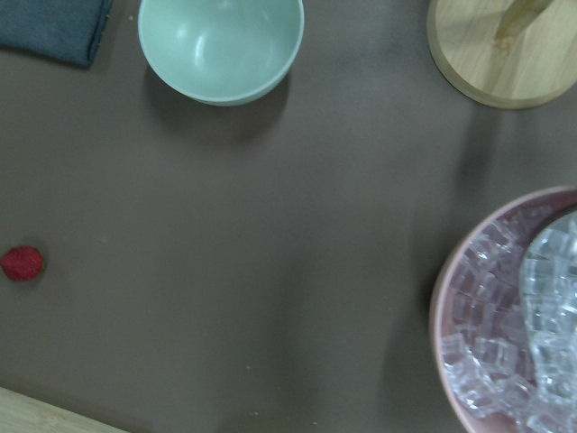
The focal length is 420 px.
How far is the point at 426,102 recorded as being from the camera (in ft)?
1.241

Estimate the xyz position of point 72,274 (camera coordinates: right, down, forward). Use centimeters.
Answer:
(-19.4, 5.4, 37.3)

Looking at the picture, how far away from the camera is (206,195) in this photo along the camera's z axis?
1.232 ft

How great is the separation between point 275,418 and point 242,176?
21.7 cm

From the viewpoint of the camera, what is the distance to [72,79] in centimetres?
38.3

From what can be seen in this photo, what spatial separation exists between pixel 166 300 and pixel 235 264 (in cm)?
7.0

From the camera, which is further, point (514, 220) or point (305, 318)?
point (305, 318)

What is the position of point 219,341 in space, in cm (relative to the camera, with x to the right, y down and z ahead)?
(-6.1, 11.2, 37.0)

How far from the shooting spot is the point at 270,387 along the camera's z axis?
1.209 feet

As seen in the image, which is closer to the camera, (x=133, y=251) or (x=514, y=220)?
(x=514, y=220)

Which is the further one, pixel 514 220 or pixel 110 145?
pixel 110 145

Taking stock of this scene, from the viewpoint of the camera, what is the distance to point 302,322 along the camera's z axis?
370 millimetres

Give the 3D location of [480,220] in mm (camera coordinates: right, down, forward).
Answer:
(170, 5, 370)

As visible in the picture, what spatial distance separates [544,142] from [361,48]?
186 millimetres

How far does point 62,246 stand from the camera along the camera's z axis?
1.231 ft

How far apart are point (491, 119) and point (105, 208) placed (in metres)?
0.359

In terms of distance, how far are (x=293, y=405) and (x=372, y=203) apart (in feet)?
0.632

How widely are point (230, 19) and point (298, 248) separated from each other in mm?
220

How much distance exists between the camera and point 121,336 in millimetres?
370

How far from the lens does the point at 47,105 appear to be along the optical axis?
0.383 meters

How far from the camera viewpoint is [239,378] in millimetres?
369
